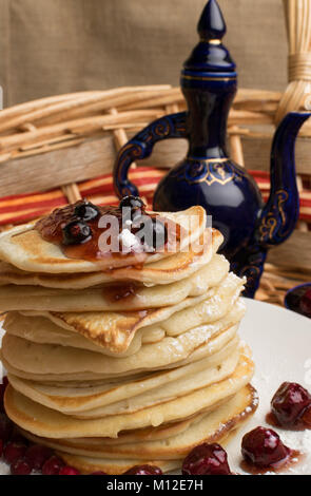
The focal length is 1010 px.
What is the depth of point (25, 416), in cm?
45.4
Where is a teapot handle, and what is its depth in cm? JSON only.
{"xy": [146, 149], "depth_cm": 64.6}
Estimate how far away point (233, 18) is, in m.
0.88
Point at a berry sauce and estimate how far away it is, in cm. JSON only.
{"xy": [92, 227], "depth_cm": 44.0}
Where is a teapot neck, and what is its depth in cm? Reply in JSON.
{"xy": [209, 116], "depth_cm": 60.7}
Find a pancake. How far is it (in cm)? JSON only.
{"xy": [122, 421], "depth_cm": 43.7}
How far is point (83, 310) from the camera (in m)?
0.42
